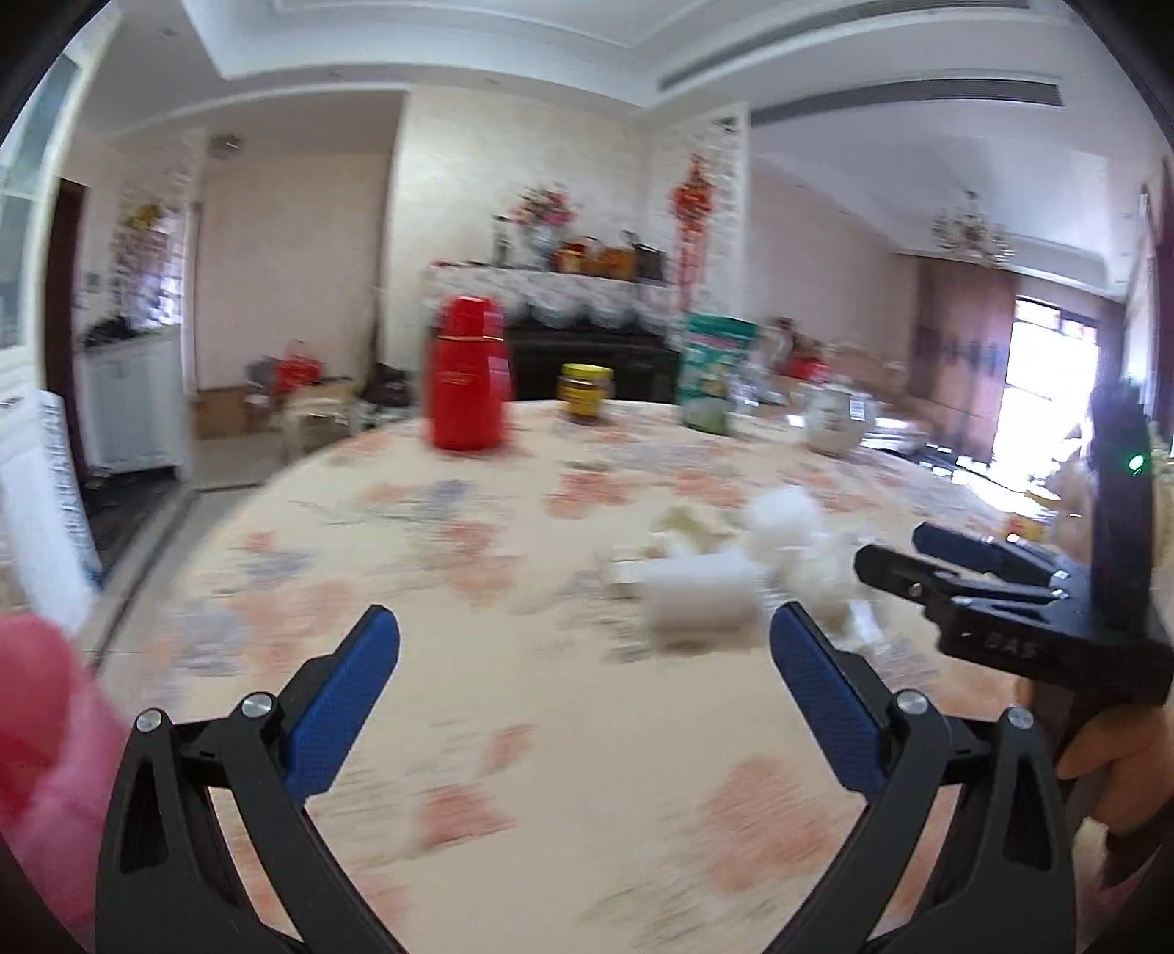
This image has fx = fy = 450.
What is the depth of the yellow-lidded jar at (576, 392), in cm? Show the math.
Real size: about 10.5 cm
Endpoints: (558, 391), (611, 395)
Apparent size = sqrt((611 - 558)^2 + (395 - 391)^2) = 53 px
Depth = focal length * real size / apparent size = 450 * 10.5 / 53 = 89.2 cm
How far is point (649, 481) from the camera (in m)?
0.62
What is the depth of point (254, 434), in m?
3.08
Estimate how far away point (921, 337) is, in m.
4.21
